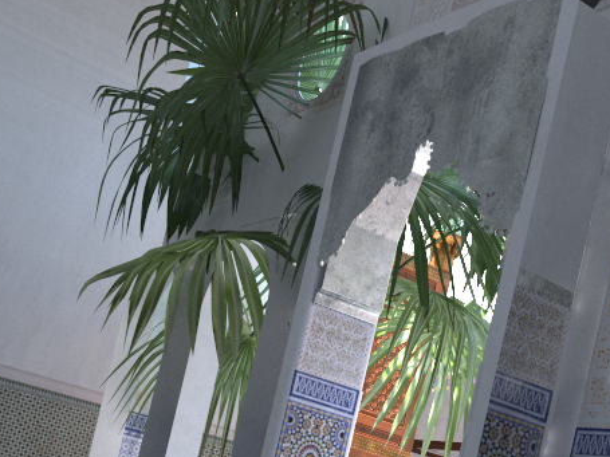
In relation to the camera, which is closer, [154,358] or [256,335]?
[256,335]

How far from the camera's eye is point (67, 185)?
9190 millimetres

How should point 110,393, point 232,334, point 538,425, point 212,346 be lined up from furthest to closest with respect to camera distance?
point 110,393
point 212,346
point 232,334
point 538,425

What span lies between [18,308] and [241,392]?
9.49 feet

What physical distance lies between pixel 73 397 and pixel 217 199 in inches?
138

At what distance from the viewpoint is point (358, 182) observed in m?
4.20

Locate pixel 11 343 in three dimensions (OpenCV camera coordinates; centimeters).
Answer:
(-210, 84, 882)

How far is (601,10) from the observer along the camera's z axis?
12.6 feet

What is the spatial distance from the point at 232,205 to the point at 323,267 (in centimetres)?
122

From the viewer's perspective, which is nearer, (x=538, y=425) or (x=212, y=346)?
(x=538, y=425)

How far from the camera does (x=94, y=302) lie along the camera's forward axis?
916 cm

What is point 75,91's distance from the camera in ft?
30.6

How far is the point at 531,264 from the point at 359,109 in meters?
1.18

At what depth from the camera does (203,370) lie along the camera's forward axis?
5.38 metres

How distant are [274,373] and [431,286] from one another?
2.55m

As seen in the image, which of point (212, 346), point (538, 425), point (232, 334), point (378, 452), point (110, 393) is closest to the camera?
point (538, 425)

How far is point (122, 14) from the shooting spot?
9.58 metres

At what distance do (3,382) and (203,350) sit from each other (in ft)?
12.5

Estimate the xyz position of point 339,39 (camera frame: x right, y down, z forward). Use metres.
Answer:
(0.16, -0.77, 5.31)

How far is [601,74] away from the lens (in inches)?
141

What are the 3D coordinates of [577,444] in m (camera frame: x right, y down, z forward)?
(0.75, 0.58, 3.20)

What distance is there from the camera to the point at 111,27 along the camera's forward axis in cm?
952
